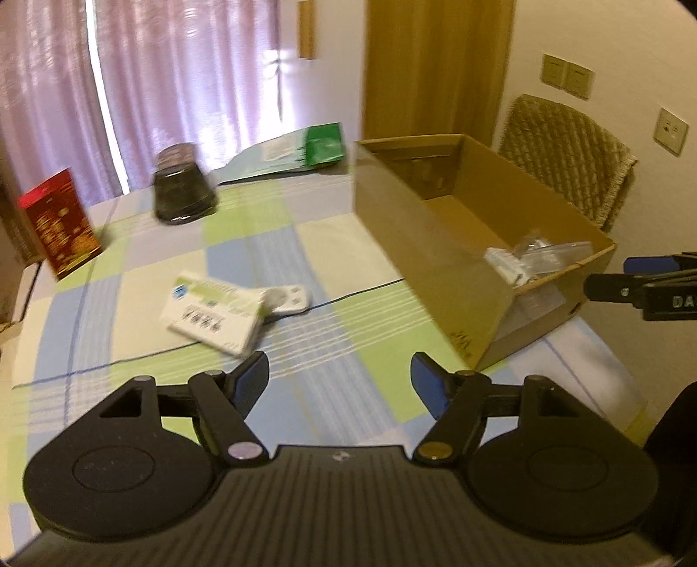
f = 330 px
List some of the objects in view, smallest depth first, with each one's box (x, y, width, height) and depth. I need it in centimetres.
1. clear plastic package: [520, 242, 73, 33]; 33.4 cm
2. clear plastic package: [484, 247, 47, 40]; 37.4 cm
3. white remote control: [258, 285, 53, 31]; 37.9 cm
4. clear plastic package: [512, 230, 40, 28]; 39.5 cm
5. cardboard box: [355, 134, 261, 236]; 56.0 cm
6. wall socket: [564, 63, 31, 37]; 56.1 cm
7. wall socket: [541, 54, 26, 34]; 61.3 cm
8. woven chair: [499, 94, 138, 138]; 66.3 cm
9. purple curtain: [96, 0, 184, 189]; 110.6 cm

